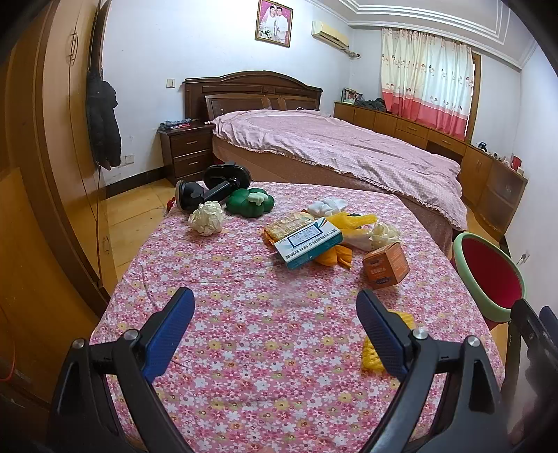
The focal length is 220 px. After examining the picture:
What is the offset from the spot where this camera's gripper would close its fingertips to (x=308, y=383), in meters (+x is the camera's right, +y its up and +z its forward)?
(0.031, -0.114, 0.037)

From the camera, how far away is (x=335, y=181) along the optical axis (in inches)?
40.46

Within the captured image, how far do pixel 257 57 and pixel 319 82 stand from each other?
122.2cm

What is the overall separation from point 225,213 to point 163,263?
0.16m

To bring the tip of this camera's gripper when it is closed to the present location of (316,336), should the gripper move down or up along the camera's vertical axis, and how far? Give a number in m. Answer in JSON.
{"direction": "down", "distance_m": 0.082}

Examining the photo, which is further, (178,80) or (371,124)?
(371,124)

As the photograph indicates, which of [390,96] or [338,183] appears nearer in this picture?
[338,183]

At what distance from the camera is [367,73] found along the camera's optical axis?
271.2cm

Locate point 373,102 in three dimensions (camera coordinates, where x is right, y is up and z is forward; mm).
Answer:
(1522, 2016, 2677)

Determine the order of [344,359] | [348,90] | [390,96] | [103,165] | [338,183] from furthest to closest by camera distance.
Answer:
[348,90], [390,96], [103,165], [338,183], [344,359]

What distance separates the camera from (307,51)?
2209 mm

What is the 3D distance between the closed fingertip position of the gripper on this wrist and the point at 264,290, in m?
0.14

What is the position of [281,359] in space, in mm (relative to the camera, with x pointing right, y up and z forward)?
(5, -131, 191)

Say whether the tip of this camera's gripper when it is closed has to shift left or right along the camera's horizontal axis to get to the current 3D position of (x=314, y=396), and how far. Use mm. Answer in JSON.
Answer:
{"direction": "right", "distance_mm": 36}

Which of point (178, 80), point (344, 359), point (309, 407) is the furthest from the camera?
point (178, 80)

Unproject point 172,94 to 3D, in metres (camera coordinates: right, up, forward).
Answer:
(-0.965, 1.267, 1.536)

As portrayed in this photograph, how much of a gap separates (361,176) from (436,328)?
85.6cm

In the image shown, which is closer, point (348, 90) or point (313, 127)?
point (313, 127)

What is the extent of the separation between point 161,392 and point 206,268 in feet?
0.60

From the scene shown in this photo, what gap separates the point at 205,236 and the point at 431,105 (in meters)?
3.65

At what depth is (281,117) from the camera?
191.7 centimetres

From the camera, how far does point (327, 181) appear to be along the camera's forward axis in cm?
106.0

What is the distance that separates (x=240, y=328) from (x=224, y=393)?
0.258 ft

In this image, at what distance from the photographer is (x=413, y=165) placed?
108.8 centimetres

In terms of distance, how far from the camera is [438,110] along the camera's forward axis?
2145mm

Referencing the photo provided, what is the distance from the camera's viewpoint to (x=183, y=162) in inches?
64.96

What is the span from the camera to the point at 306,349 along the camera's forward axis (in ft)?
0.66
